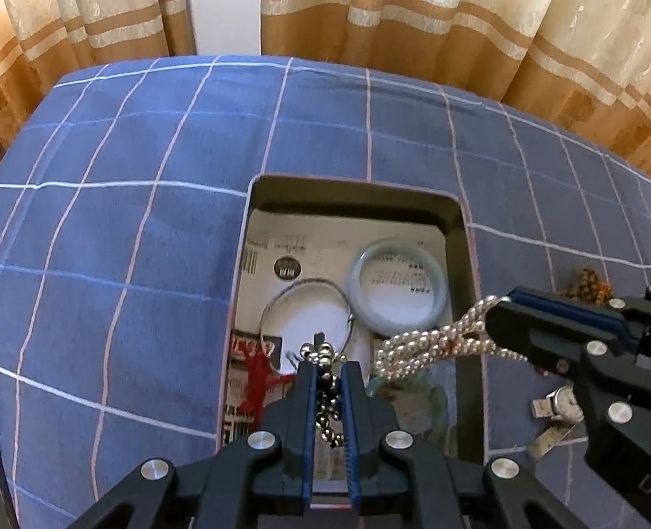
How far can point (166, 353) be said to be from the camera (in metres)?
0.208

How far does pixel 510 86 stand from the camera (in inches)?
26.17

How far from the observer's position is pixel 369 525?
17.1 cm

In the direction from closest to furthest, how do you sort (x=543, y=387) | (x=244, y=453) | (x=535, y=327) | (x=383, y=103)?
1. (x=244, y=453)
2. (x=535, y=327)
3. (x=543, y=387)
4. (x=383, y=103)

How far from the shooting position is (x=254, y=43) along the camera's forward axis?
693mm

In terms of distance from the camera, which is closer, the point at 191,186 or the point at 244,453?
the point at 244,453

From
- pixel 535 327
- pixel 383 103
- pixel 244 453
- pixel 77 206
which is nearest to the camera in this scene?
pixel 244 453

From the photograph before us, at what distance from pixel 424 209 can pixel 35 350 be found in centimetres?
32.3

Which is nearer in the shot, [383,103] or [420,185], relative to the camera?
[420,185]

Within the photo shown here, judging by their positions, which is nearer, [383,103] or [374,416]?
[374,416]

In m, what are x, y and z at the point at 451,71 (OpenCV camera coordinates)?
(0.296, -0.459, 0.687)

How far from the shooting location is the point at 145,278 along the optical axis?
0.229 m

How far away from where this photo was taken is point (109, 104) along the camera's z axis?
311 millimetres

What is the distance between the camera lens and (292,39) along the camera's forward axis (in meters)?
0.603

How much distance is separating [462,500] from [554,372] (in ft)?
0.187

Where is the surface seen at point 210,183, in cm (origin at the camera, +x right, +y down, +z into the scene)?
(-9.4, -6.7, 26.9)

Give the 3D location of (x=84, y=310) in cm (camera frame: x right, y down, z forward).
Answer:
(-18.1, 3.2, 21.2)

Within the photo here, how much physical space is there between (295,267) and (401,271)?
7.8 cm

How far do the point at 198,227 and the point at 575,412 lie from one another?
0.334 m

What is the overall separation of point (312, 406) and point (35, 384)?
0.781 ft

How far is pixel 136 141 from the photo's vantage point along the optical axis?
0.285 m

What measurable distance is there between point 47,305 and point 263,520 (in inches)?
8.92

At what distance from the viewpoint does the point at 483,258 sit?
268 mm
